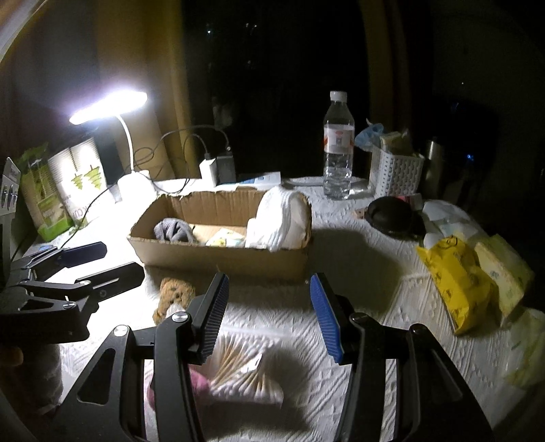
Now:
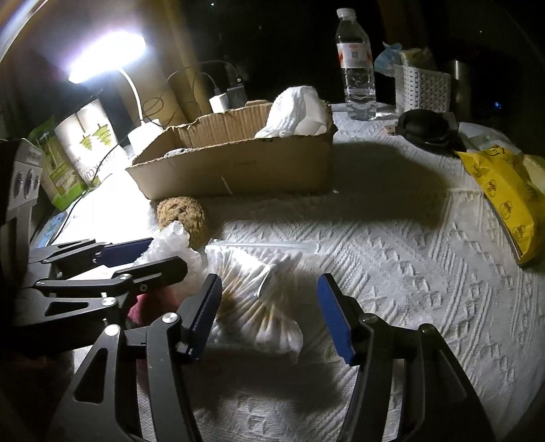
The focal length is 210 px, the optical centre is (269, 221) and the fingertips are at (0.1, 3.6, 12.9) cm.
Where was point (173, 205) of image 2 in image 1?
[173, 288]
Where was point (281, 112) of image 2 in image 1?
[269, 211]
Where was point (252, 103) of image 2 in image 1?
[242, 188]
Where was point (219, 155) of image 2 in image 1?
[216, 251]
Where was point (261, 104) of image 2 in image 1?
[249, 190]
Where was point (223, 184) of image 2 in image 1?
[216, 268]
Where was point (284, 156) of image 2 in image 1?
[270, 258]
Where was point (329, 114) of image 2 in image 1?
[309, 218]
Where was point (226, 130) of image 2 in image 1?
[215, 206]
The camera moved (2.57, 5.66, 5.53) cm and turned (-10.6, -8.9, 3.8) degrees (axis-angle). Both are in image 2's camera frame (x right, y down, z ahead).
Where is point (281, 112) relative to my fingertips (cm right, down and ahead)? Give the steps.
Match in image 1: (269, 211)
Lens distortion: too large to triangulate
Depth ≈ 17.1 cm
Right of the camera ≈ 1.1 cm
Down from the camera ≈ -9.9 cm
From the fingertips = (right, down, depth) - fingertips = (1.1, -9.9, 17.1) - (0.1, 3.6, 12.9) = (1.0, -13.5, 4.2) cm
Would the fingertips close on that exact spot? no
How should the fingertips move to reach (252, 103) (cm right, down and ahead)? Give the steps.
Match in image 1: (242, 188)
Lens distortion: too large to triangulate
Depth ≈ 26.8 cm
Right of the camera ≈ -2.5 cm
Down from the camera ≈ -17.0 cm
From the fingertips = (right, down, depth) - fingertips = (-2.5, -17.0, 26.8) - (0.1, 3.6, 12.9) = (-2.6, -20.6, 13.9) cm
Would the fingertips close on that exact spot? no
